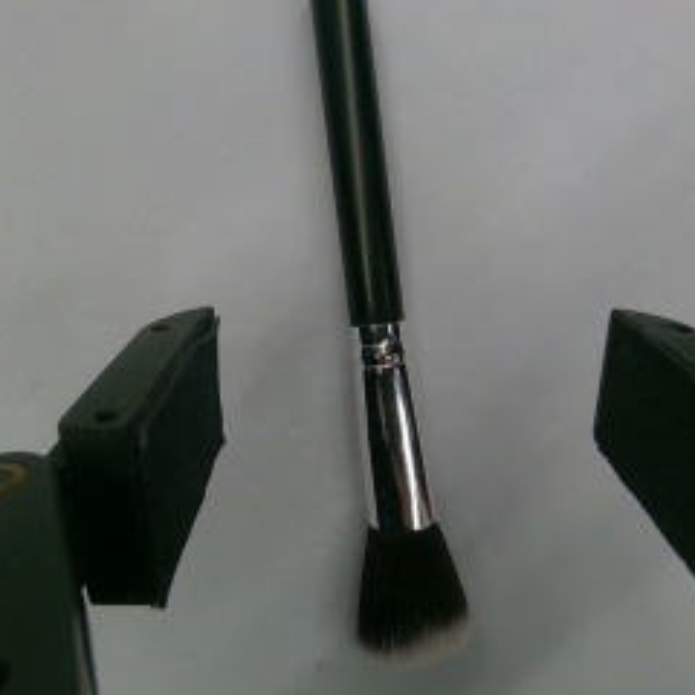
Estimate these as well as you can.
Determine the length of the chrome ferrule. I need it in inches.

1.8

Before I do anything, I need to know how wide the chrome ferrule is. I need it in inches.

0.4

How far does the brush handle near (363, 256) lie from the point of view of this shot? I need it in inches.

5.3

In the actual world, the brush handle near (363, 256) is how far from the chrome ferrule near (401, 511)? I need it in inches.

2.2

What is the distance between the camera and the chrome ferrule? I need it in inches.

5.5

